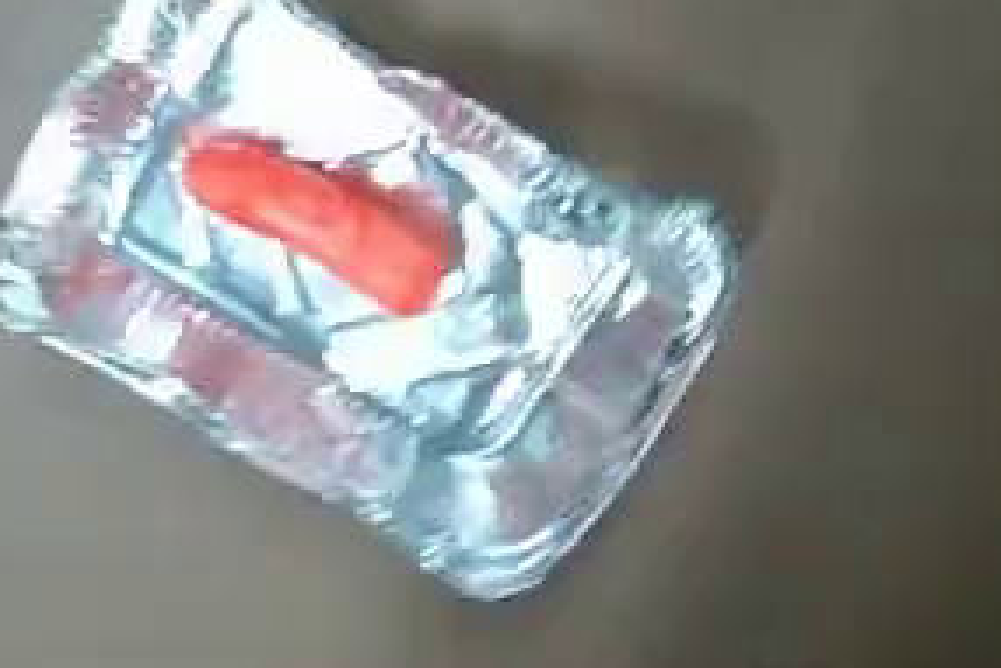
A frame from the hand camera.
Query: If a claw at its widest opening fit the sausage with no room to spare, could it pick up the wrinkly aluminum foil pan near column 369, row 292?
Result: no
Query: After setting the jaws for the wrinkly aluminum foil pan near column 369, row 292 and then reaching for the sausage, is the jaw gap too narrow or too wide?
Result: too wide
